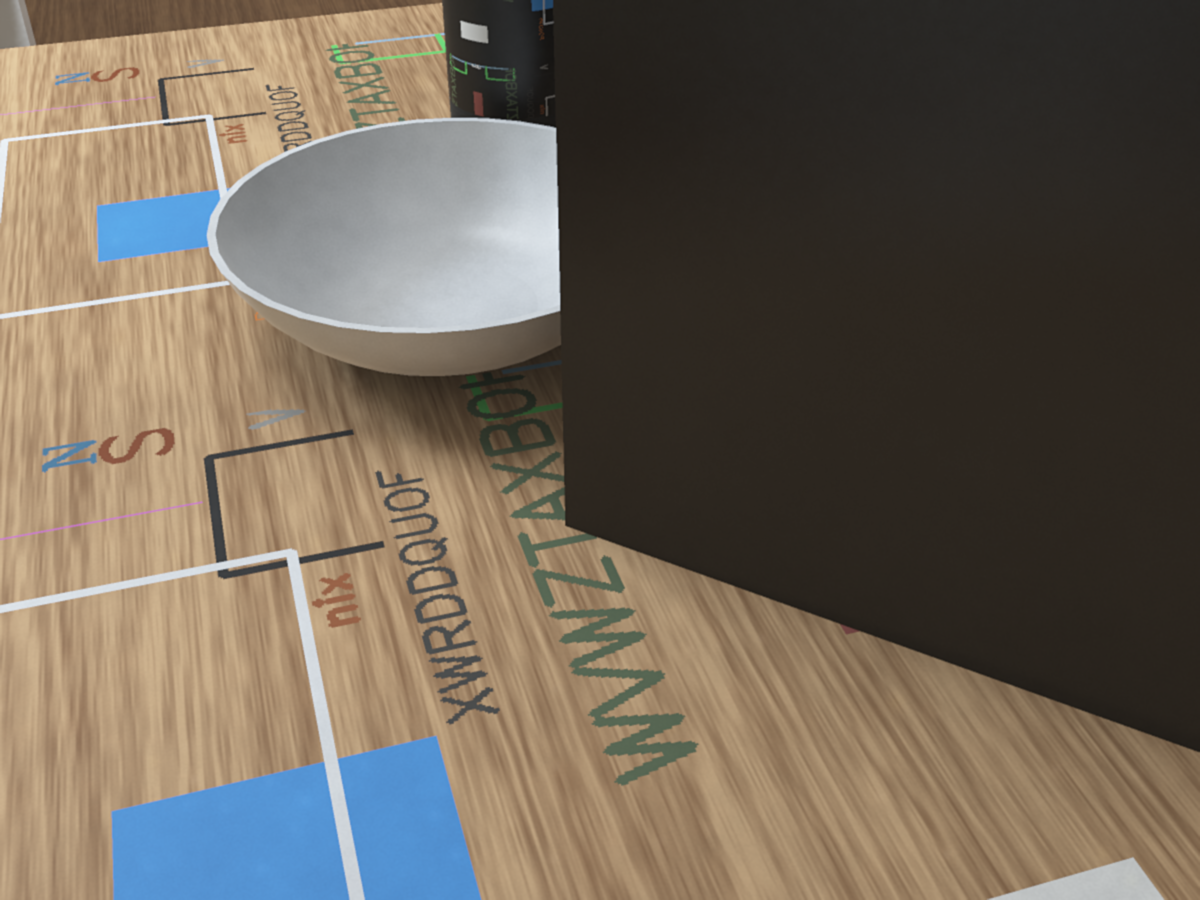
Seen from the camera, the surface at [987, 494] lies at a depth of 33.9 centimetres.
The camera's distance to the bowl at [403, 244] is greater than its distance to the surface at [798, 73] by 25.0 centimetres.
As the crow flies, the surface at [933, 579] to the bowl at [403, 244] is 28.2 centimetres.
